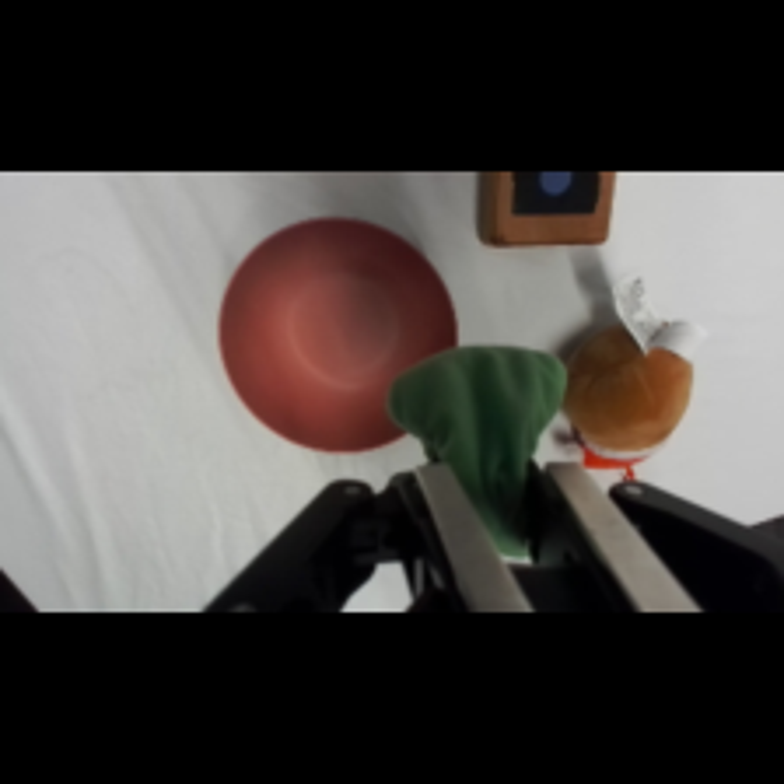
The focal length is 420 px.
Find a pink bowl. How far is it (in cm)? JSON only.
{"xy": [337, 330], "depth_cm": 35.8}
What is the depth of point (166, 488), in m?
0.407
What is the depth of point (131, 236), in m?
0.332
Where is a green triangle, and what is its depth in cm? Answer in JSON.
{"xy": [484, 425], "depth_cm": 13.0}
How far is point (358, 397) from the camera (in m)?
0.371
